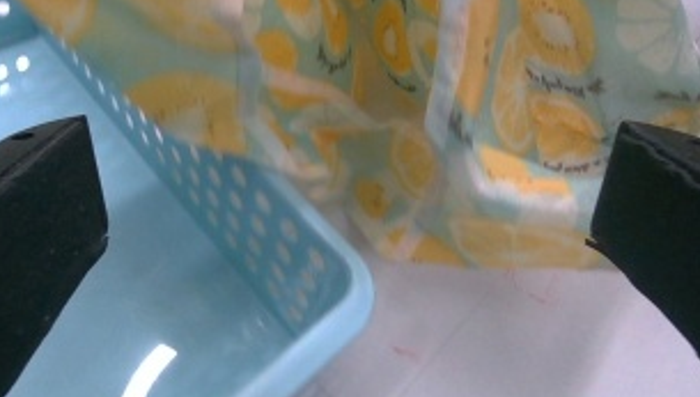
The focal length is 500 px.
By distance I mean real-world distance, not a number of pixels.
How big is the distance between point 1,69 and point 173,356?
0.207 metres

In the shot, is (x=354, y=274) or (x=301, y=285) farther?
(x=301, y=285)

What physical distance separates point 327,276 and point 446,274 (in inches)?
4.26

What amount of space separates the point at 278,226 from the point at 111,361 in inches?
3.80

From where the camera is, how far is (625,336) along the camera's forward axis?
0.881ft

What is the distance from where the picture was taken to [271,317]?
9.03 inches

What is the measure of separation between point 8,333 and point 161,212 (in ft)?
0.636

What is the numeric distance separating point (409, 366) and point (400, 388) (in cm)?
1.2

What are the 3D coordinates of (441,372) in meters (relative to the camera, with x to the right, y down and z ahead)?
(0.042, 0.081, 0.237)

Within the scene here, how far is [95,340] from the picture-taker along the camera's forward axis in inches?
8.19

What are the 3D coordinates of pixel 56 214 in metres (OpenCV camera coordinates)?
(-0.044, 0.002, 0.071)

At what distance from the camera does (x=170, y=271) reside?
232 millimetres

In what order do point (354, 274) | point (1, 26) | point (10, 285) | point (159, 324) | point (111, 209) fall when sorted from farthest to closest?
1. point (1, 26)
2. point (111, 209)
3. point (159, 324)
4. point (354, 274)
5. point (10, 285)

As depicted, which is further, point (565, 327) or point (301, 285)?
point (565, 327)

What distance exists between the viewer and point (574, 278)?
0.925ft

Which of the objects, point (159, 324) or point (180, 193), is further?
point (180, 193)

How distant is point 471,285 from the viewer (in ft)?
0.873

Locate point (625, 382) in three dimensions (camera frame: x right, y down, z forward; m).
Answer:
(0.134, 0.089, 0.254)

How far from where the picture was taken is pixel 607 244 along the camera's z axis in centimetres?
8.8

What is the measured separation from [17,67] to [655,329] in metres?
0.390

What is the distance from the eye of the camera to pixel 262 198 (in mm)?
184

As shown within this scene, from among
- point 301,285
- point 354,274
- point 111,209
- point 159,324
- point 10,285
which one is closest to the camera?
point 10,285

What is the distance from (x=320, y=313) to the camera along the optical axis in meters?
0.195
